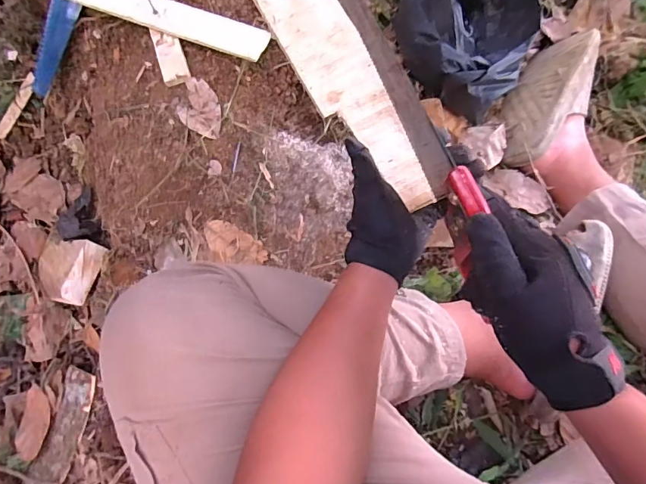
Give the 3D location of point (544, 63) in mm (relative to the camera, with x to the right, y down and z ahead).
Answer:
(378, -308, 759)

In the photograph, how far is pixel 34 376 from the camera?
0.640 m

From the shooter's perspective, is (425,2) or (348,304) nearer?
(348,304)

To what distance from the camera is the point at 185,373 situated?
377 mm

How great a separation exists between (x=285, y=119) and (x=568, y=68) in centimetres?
45.4

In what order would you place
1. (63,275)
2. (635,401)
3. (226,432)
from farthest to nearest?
(63,275), (226,432), (635,401)

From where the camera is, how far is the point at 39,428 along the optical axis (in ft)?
1.840

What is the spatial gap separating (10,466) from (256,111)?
1.971 ft

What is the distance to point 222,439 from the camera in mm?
373

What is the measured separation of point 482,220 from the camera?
1.153 feet

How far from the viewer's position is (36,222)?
0.699m

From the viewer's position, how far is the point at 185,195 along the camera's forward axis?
23.91 inches

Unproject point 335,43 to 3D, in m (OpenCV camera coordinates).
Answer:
(0.014, -0.242, 0.520)

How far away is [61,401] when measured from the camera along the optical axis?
57.8cm

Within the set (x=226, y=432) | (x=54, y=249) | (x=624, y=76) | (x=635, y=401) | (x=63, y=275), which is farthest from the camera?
(x=624, y=76)

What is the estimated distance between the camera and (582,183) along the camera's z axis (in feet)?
2.259

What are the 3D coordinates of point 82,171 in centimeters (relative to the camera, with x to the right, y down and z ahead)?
(-40.9, -12.0, 70.4)

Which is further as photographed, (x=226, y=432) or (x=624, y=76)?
(x=624, y=76)

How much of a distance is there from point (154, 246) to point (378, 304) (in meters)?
0.342

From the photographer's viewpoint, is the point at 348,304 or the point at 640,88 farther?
the point at 640,88

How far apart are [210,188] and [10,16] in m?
0.500

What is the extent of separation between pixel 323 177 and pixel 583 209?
15.22 inches

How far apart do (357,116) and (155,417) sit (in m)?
0.366
